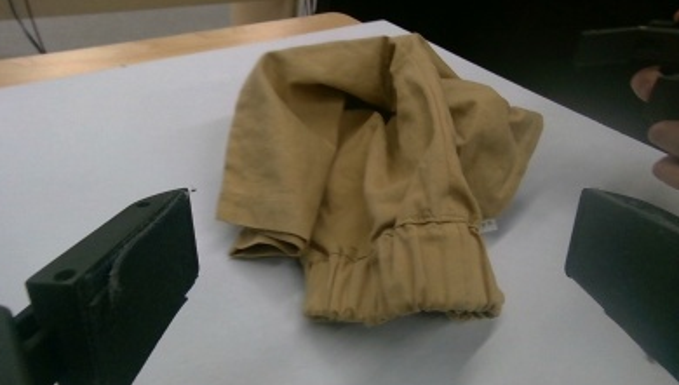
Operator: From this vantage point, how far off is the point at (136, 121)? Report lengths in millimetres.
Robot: 317
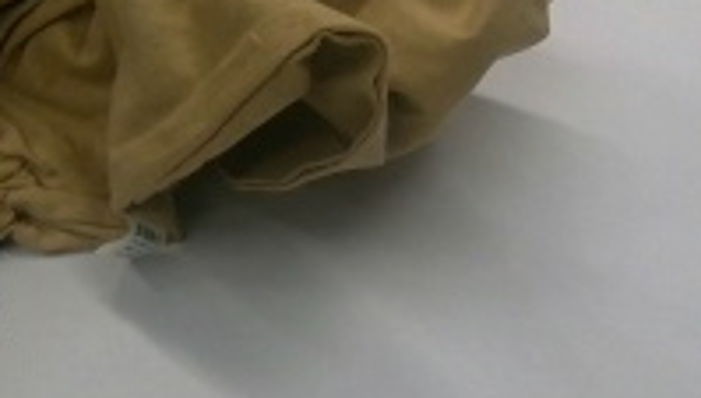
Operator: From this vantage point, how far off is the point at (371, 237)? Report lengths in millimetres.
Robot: 248
